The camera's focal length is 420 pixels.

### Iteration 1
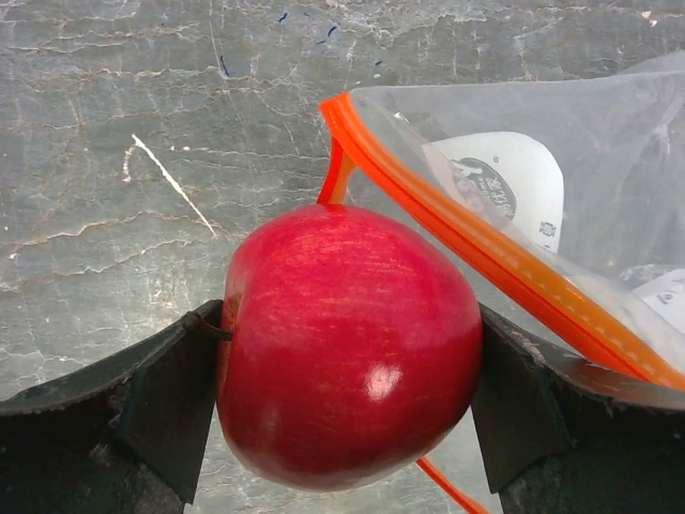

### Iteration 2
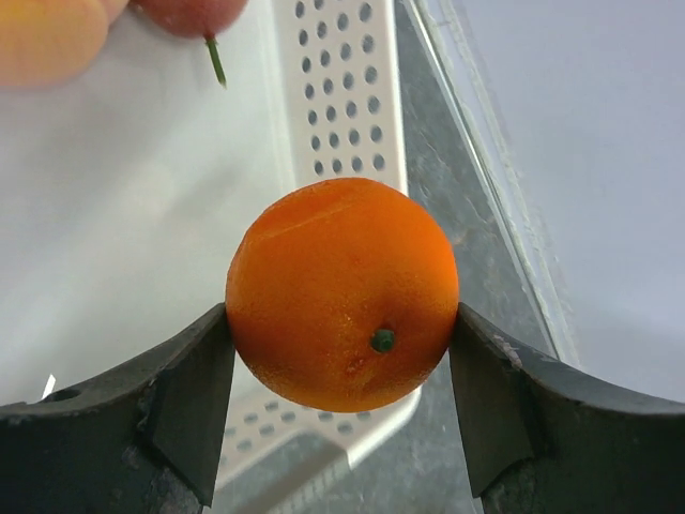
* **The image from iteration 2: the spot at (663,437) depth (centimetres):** 4.7
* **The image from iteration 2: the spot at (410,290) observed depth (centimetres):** 11.3
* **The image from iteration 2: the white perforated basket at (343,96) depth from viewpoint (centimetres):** 22.7
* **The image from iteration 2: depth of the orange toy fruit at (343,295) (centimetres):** 10.8
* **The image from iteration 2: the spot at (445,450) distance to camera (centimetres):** 45.0
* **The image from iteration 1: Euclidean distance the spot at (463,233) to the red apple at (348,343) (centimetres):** 4.9
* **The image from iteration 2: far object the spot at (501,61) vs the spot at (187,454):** spot at (501,61)
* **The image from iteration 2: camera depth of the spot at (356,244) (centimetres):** 11.0
